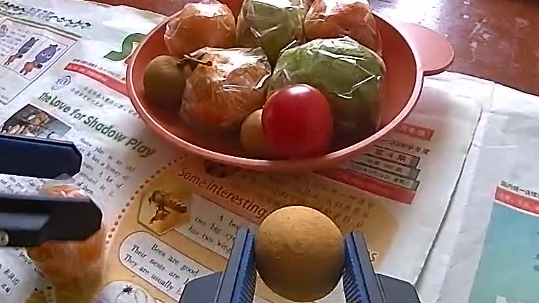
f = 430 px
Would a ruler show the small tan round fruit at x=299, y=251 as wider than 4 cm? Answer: No
